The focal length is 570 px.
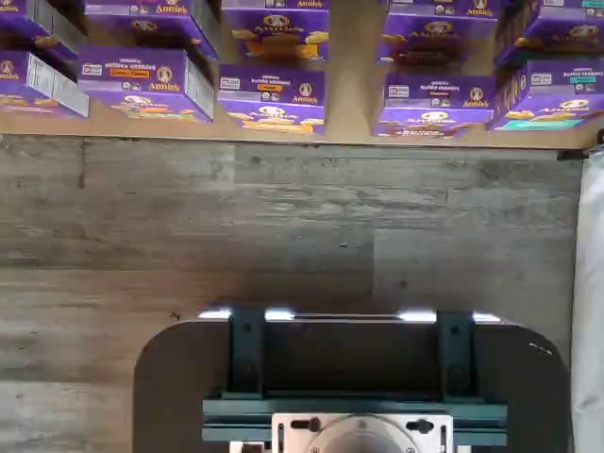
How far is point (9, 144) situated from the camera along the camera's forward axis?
1.022 meters

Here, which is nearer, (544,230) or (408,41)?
(408,41)

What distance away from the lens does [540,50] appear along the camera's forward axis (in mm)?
820

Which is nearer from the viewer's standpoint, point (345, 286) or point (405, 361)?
point (405, 361)

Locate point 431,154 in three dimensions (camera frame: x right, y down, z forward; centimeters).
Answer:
(21.2, -14.4, 99.4)

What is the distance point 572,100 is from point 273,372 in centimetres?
51.0

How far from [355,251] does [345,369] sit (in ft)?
1.170

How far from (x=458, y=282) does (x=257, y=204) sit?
0.378 meters

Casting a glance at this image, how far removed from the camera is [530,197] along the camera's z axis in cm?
98.9

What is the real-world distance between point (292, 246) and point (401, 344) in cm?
37.7

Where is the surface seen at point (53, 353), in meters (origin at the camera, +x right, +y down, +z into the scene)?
(-0.459, 0.208, 1.025)

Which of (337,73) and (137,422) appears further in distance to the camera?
(337,73)

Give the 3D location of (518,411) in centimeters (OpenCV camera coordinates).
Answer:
(23.9, 19.9, 65.7)

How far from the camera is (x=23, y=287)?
1027mm

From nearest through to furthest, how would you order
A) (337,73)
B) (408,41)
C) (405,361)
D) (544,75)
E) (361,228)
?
(405,361) → (544,75) → (408,41) → (337,73) → (361,228)

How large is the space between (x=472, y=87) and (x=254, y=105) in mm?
280

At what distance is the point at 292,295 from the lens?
100.6 centimetres

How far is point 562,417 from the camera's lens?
0.655 metres

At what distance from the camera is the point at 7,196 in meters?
1.025

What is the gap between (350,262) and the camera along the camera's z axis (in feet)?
3.285

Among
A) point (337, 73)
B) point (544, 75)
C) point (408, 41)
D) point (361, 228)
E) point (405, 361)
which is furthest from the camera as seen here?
point (361, 228)

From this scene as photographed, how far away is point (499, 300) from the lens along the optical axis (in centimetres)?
99.2

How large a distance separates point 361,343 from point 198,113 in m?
0.434
